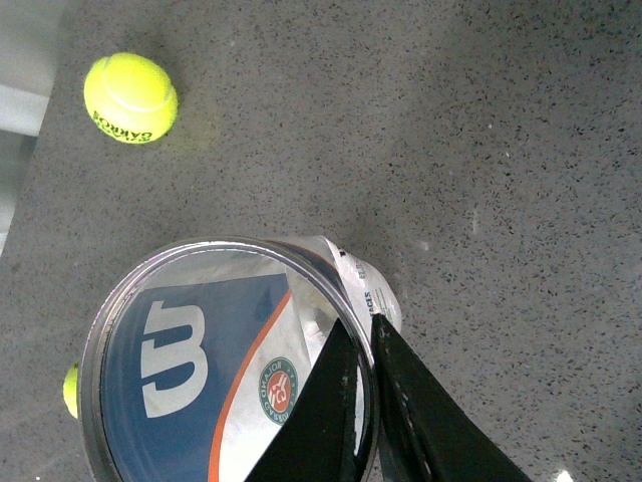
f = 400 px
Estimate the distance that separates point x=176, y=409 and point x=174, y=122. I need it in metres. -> 0.30
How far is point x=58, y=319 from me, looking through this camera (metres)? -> 0.41
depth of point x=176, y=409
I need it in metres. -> 0.12
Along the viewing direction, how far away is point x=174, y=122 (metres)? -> 0.36
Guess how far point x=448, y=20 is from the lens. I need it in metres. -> 0.28
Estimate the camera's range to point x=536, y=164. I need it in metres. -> 0.26
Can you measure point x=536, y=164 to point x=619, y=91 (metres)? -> 0.06
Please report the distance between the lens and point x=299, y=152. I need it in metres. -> 0.32
